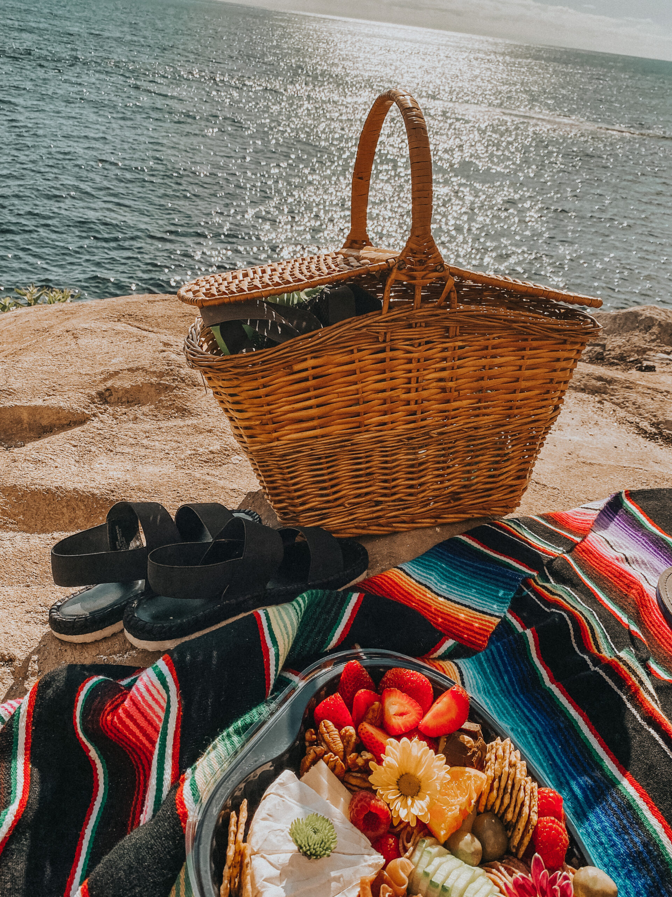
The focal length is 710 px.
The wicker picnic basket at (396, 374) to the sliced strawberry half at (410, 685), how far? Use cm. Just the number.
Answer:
30.5
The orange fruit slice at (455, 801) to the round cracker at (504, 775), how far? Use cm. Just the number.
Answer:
3.3
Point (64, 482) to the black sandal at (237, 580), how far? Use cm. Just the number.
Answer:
30.8
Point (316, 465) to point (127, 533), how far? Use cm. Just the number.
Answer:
20.0
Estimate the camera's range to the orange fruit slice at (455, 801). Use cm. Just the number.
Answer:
38.6
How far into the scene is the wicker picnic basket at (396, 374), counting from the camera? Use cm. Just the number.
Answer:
66.8
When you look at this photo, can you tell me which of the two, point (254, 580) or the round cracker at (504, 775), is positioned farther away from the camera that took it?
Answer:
point (254, 580)
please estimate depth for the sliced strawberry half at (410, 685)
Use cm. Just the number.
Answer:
46.1
